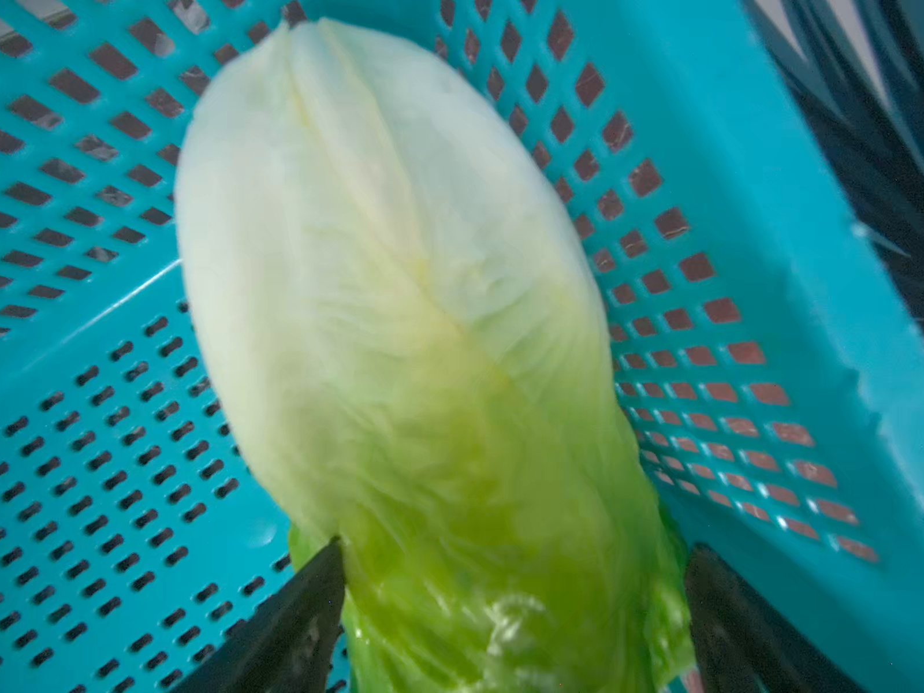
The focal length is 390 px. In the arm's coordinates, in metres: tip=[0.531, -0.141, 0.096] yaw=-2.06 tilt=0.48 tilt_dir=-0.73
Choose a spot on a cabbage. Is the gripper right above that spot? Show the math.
Cabbage: at (397, 309)
Going straight down, the gripper lands at: (515, 563)
Gap right in the image: about -0.026 m
Gap up in the image: about 0.056 m
Image right, in the arm's axes = (cos(yaw), sin(yaw)) = (cos(-2.06), sin(-2.06)) = (-0.470, -0.883)
Image up, in the arm's axes = (-sin(yaw), cos(yaw)) = (0.883, -0.470)
Move = gap right * image right + gap up * image up = -0.026 * (-0.470, -0.883) + 0.056 * (0.883, -0.470) = (0.062, -0.003) m
Goal = tip + move = (0.531, -0.141) + (0.062, -0.003) = (0.593, -0.144) m
Distance to move = sqrt(0.062^2 + (-0.003)^2) = 0.062 m
Lined up (within 0.02 m)? 0.062 >= 0.02, so no
